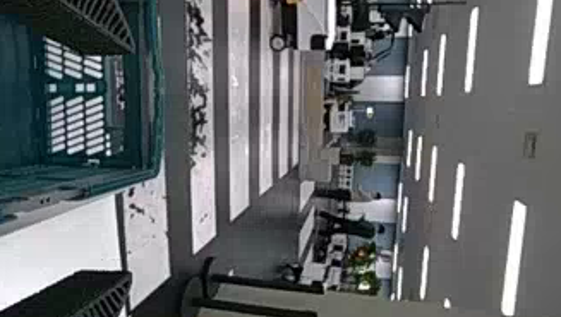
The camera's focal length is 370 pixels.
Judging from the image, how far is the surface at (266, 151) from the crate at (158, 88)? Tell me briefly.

Best guess: 4.03 m.

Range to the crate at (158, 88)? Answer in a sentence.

The crate at (158, 88) sits about 0.40 m away.

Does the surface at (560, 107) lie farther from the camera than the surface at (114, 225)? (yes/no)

Yes.

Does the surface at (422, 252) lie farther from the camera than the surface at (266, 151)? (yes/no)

Yes.

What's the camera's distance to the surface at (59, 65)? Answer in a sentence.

The camera is 0.43 m from the surface at (59, 65).

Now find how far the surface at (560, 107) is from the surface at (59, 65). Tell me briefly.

3.75 m or so.

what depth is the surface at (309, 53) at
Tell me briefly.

Roughly 6.97 m from the viewpoint.

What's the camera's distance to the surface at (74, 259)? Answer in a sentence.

Its depth is about 0.50 m.

